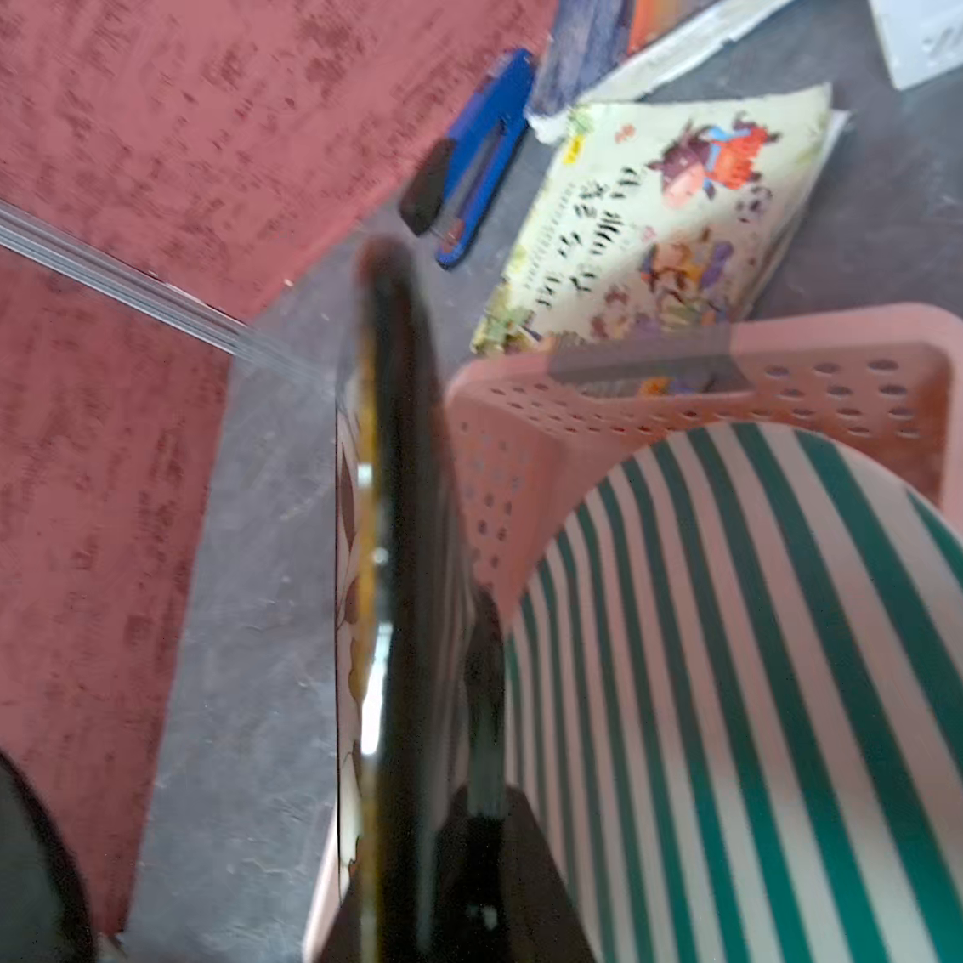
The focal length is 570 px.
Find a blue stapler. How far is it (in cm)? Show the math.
Location: (477, 146)
Opposite edges: (444, 138), (505, 168)
Apparent size = √((505 − 444)² + (168 − 138)²) = 68 px
Physical size ≈ 5.3 cm
Depth = focal length × physical size / apparent size = 570 × 5.3 / 68 = 44.4 cm
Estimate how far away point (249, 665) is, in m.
0.554
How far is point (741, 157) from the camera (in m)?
0.295
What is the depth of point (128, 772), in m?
0.679
